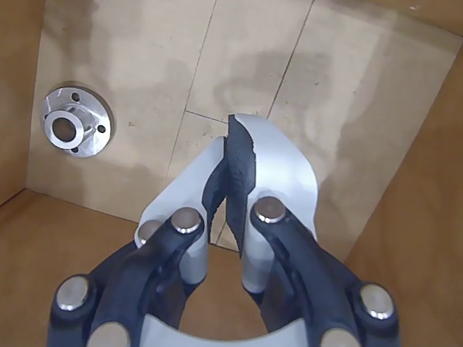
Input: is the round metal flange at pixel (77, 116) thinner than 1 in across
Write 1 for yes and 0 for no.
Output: 0
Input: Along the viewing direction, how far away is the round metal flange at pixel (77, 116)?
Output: 22.5 cm
